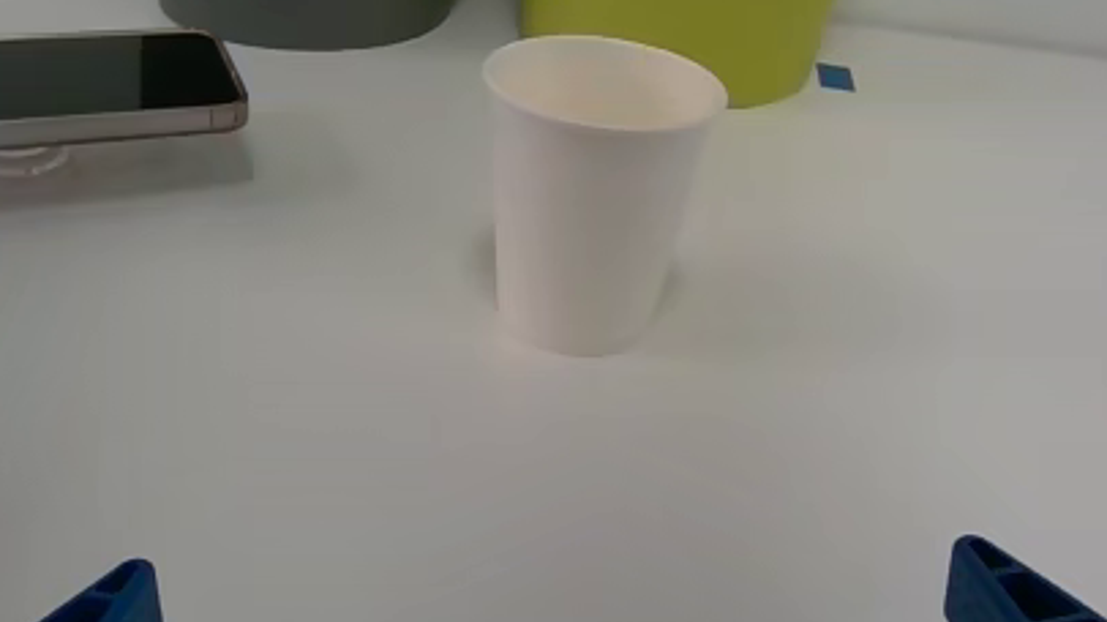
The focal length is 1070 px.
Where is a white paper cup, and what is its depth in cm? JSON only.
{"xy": [593, 167], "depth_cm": 29.0}
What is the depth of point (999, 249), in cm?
43.0
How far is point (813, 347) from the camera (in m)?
0.356
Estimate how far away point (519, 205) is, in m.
0.310
